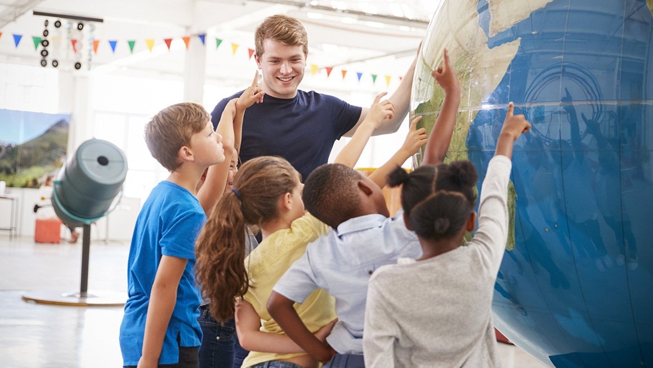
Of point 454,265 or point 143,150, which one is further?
point 143,150

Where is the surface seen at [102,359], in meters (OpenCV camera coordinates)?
(-1.56, 1.22, 5.12)

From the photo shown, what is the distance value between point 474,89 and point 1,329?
16.8ft

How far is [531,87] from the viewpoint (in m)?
1.88

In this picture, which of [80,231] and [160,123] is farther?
[80,231]

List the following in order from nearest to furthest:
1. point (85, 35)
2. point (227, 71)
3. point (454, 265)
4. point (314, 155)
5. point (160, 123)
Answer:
point (454, 265)
point (160, 123)
point (314, 155)
point (85, 35)
point (227, 71)

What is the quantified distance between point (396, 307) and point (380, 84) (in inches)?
649

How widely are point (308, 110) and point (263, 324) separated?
101 cm

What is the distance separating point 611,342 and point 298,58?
1.34m

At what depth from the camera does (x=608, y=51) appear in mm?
1791

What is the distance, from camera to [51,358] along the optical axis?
5066 millimetres

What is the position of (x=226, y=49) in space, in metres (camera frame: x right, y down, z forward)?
(-2.14, -2.88, 15.71)

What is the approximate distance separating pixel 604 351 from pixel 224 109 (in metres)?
1.45

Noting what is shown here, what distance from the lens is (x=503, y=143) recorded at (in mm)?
1685

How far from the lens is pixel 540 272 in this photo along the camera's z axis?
1.97 metres

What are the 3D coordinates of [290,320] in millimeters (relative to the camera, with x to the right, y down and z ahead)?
(-83, 314, 1684)

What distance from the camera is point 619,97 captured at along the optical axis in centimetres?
178

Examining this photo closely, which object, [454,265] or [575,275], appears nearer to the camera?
[454,265]

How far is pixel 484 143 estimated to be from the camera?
1981 mm

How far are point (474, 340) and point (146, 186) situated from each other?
16.8m

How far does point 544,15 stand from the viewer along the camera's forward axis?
1.89 m

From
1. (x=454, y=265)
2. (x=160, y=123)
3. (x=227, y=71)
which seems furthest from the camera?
(x=227, y=71)

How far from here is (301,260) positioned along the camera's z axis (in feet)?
5.52
